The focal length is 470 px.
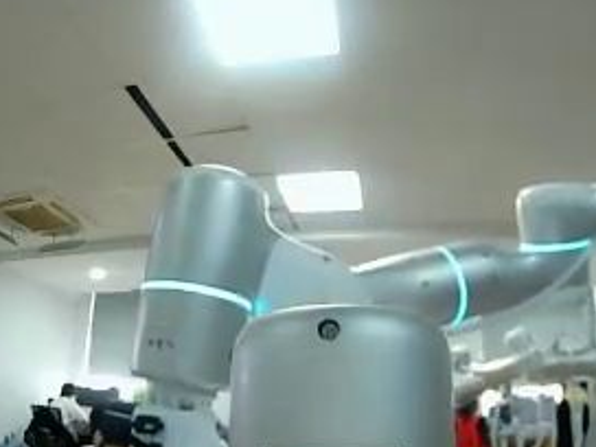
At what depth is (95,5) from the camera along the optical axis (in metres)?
1.894

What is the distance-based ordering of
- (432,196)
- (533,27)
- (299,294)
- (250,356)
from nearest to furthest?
(250,356) < (299,294) < (533,27) < (432,196)

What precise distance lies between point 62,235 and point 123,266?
0.845 m

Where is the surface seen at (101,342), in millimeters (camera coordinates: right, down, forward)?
(-2609, 1451, 5578)

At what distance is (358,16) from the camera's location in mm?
2031

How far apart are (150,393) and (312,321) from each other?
0.317m

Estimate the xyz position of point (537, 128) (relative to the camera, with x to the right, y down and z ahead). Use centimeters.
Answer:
(148.4, -66.5, 263.6)

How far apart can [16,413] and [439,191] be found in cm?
530.2

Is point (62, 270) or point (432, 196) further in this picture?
point (62, 270)

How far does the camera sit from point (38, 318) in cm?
532.7

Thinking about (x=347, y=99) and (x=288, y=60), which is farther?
(x=347, y=99)

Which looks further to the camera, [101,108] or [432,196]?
[432,196]

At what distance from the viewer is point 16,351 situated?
4844 millimetres

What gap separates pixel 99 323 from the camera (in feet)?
18.669

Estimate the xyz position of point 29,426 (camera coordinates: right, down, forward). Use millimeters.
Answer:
(-3194, 2132, 4352)

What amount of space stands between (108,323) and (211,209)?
5.951m

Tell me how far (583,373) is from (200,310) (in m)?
2.000

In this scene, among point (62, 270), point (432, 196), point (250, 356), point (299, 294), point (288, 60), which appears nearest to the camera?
point (250, 356)

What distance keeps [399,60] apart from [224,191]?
7.015ft

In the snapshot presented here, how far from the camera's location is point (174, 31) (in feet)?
6.947

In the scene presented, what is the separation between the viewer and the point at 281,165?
10.913ft

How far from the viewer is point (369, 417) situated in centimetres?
8.0

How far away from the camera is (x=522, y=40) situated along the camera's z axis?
201.0 centimetres
